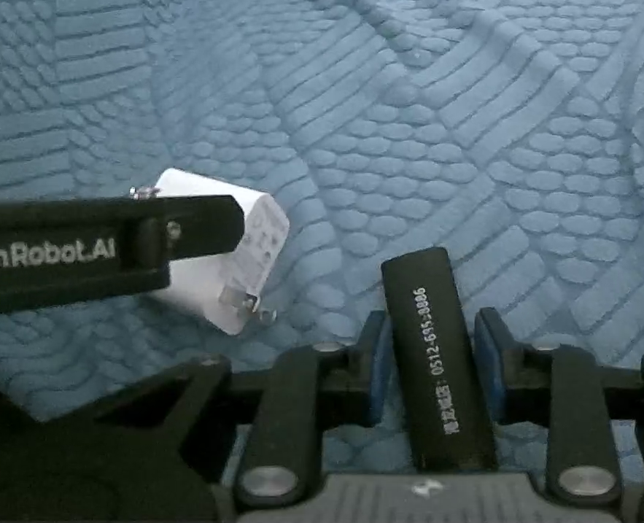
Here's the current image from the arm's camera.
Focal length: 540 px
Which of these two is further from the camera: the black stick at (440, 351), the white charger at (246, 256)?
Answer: white charger
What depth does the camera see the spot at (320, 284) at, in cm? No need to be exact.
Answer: 21
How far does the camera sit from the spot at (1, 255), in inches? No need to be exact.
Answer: 3
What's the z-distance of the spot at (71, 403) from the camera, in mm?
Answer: 209
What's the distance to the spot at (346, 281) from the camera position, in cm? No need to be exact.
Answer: 20
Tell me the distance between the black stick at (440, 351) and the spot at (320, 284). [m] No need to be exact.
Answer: 0.07
